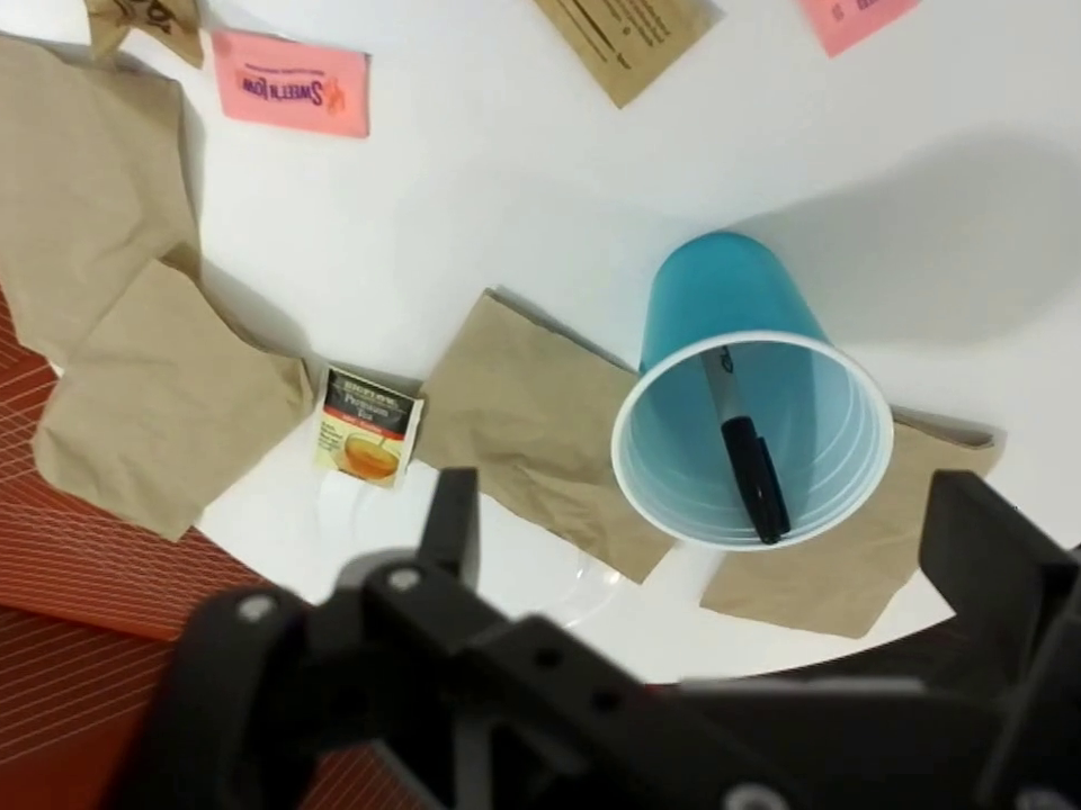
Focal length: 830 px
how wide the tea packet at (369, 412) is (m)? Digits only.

0.049

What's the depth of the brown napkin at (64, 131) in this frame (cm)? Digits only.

35.5

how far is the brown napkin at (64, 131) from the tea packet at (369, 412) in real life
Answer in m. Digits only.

0.182

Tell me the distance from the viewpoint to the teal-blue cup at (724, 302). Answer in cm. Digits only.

29.8

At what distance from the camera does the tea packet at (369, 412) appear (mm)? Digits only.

425

